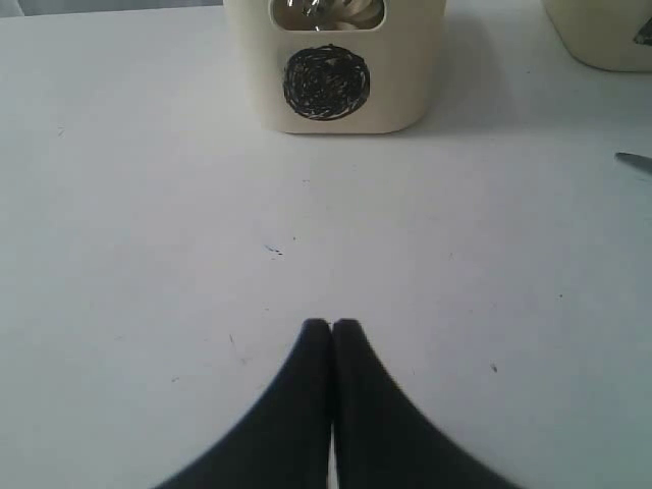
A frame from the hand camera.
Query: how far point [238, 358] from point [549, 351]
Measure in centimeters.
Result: About 16.5 centimeters apart.
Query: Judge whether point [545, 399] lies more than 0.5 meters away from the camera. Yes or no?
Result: no
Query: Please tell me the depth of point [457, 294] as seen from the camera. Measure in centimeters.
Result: I'd say 29.7 centimeters.
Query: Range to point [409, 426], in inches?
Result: It's about 2.9 inches away.
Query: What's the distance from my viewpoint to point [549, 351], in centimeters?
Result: The camera is 26.6 centimeters from point [549, 351].
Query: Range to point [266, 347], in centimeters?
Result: Roughly 27.6 centimeters.
